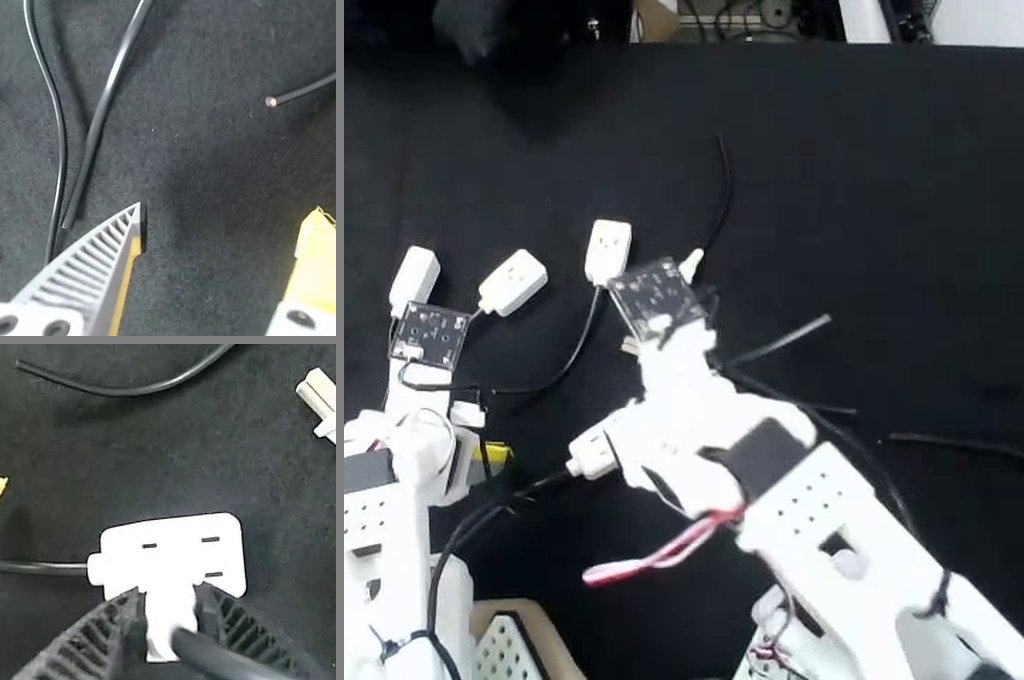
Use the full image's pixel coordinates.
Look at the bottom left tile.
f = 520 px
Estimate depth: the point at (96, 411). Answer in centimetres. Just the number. 20.3
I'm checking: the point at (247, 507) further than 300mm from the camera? no
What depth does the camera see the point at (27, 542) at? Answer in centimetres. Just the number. 20.4
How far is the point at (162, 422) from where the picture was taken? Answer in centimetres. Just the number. 19.6
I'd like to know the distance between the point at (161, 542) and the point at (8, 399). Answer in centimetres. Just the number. 9.2
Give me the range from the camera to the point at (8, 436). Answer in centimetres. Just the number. 21.0
